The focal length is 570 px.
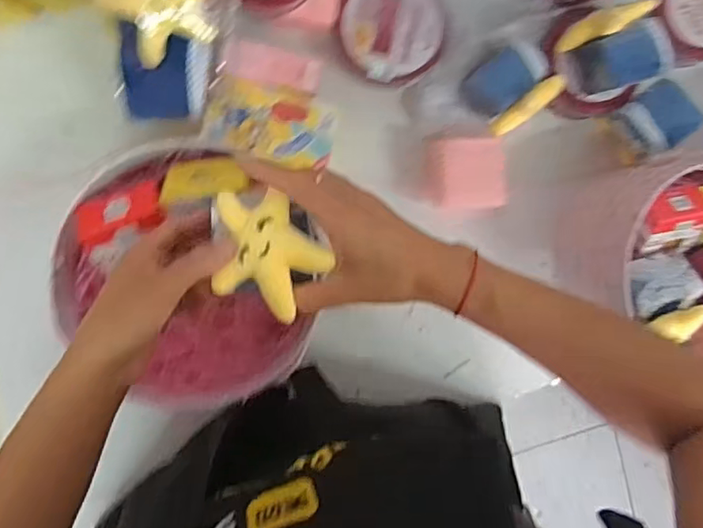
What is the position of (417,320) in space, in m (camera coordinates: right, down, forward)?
(0.078, 0.061, 0.658)

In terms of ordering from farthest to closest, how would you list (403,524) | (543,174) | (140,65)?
(543,174), (403,524), (140,65)

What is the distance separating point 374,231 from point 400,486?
301 millimetres

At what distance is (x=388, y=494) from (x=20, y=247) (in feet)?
1.489

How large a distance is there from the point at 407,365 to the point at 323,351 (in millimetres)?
97

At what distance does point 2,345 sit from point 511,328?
1.718 feet

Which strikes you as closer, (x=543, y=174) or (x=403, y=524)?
(x=403, y=524)

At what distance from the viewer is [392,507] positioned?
0.574m

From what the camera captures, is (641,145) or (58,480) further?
(641,145)

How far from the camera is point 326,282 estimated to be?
15.76 inches

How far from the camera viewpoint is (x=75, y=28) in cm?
57.9

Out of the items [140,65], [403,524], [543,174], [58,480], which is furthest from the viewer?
[543,174]

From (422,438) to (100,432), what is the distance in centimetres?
31.0

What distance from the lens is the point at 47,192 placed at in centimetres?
61.6

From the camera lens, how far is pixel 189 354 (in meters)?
0.543

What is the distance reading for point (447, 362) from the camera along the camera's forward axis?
2.202 ft

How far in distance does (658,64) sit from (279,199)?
16.67 inches

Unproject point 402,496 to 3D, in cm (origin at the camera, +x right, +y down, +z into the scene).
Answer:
(5.0, 21.7, 57.4)

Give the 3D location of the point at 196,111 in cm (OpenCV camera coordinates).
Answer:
(-14.7, -14.8, 53.4)

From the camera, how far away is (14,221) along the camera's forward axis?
61.4 centimetres

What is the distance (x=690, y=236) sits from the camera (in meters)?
0.560

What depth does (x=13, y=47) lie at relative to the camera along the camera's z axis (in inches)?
22.68

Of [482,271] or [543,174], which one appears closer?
[482,271]
